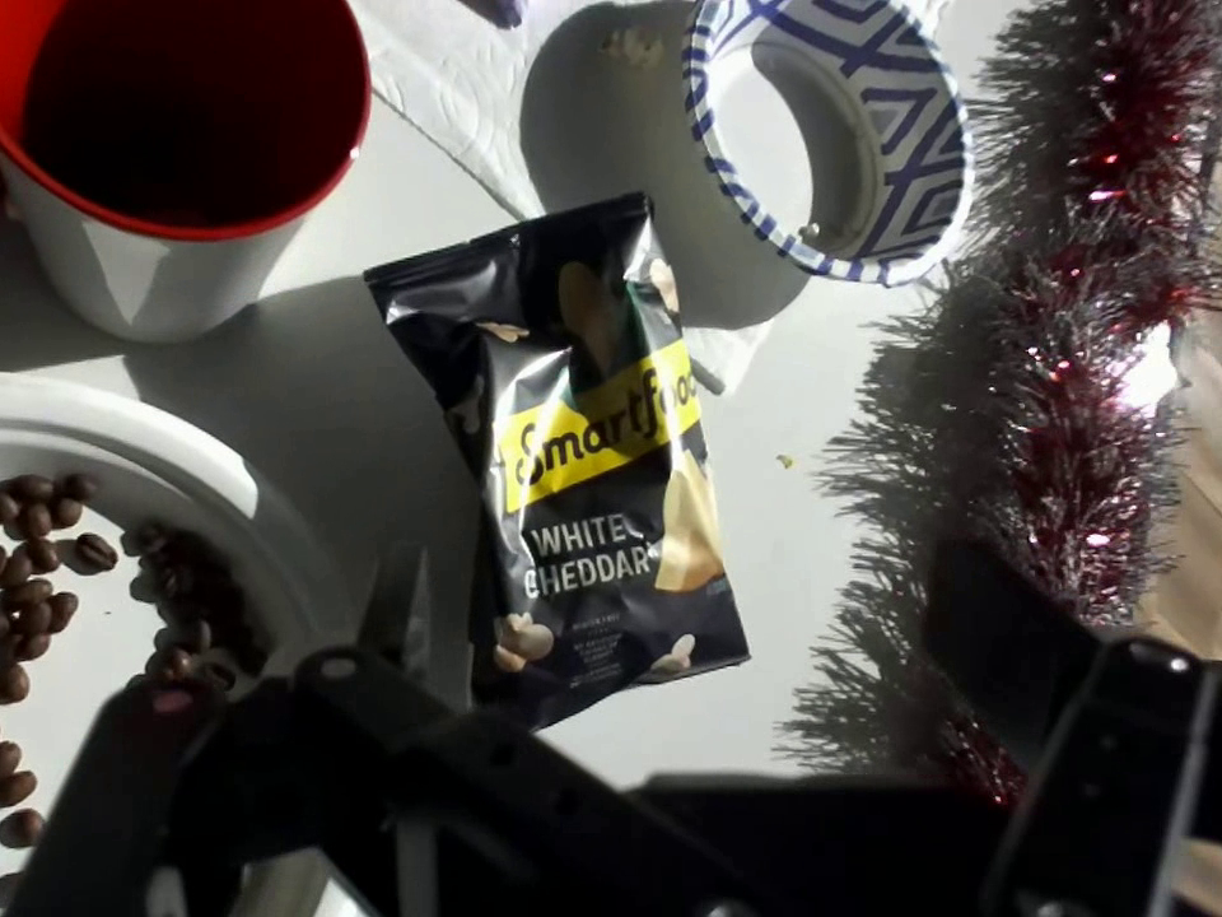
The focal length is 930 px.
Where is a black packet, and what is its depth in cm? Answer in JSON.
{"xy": [575, 464], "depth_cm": 29.0}
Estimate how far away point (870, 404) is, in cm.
41.2
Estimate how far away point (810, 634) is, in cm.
38.1
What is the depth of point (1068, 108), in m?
0.49
